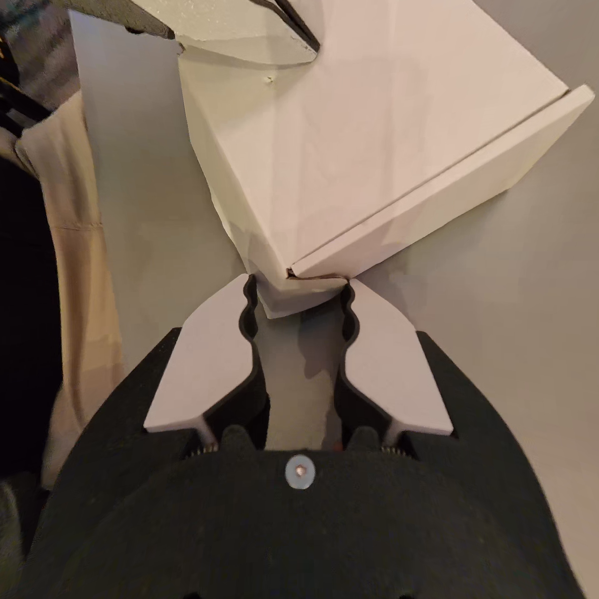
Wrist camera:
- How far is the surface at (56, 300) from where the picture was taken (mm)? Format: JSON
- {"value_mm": 234}
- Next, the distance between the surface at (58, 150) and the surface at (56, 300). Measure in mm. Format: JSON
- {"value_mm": 185}
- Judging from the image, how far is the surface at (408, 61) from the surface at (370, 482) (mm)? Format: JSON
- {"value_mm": 133}
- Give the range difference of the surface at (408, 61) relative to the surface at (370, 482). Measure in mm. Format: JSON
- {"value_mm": 45}
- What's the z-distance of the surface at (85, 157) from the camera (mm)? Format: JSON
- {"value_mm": 278}
